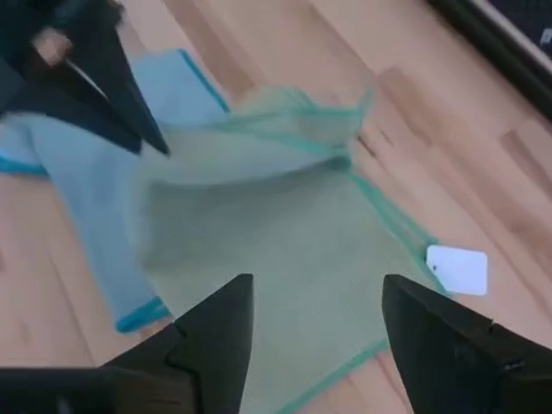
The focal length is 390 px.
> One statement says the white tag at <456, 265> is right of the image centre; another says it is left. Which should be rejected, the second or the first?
the second
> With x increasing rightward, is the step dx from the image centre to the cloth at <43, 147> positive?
no
